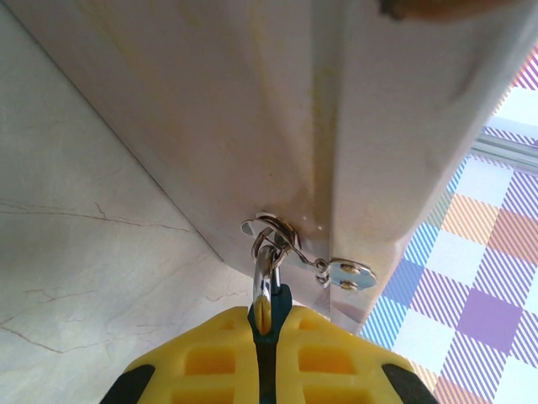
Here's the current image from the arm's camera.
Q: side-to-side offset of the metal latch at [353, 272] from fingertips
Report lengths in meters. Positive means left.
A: -0.025
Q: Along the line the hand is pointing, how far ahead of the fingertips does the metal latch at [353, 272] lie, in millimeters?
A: 8
